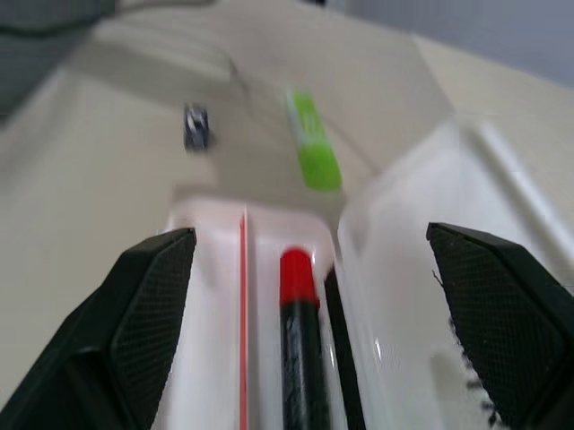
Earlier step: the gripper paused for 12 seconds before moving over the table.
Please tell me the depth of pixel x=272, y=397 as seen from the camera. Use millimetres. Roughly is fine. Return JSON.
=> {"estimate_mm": 154}
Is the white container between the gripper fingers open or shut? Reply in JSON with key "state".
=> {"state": "open"}
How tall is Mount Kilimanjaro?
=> Mount Kilimanjaro is about 5,895 metres tall.
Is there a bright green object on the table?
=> Yes, a bright green object is lying on the table.
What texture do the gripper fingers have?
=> Fine ridged lines
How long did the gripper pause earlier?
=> 12 seconds
